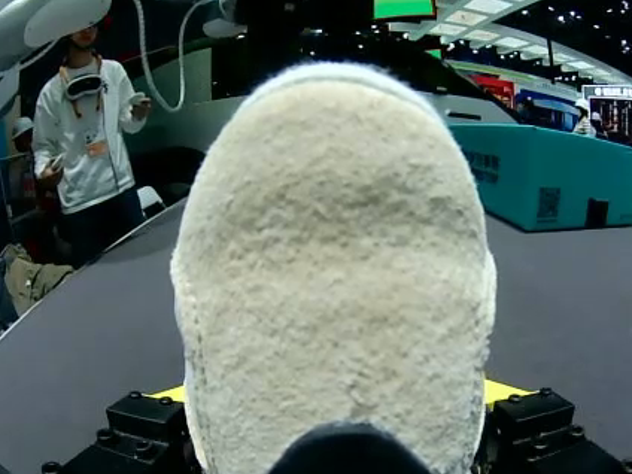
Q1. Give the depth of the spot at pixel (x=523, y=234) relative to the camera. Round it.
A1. ~0.3 m

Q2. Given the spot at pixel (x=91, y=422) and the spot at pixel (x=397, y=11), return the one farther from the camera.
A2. The spot at pixel (x=397, y=11)

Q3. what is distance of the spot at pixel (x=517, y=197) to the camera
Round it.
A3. ~0.4 m

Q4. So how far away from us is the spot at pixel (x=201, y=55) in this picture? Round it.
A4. ~2.2 m

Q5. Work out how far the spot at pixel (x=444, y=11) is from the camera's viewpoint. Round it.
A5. ~4.9 m

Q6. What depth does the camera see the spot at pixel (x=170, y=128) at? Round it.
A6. ~2.3 m

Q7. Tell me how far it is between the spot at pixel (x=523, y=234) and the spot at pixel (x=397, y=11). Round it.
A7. ~6.5 m

